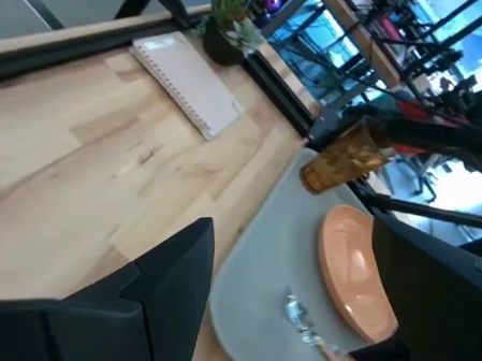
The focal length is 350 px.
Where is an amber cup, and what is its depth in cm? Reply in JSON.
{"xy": [356, 155], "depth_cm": 60.3}
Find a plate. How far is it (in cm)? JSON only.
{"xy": [345, 244], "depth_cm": 65.1}
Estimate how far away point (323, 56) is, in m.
3.18
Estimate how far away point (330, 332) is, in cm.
51.2
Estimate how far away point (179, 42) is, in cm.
59.4
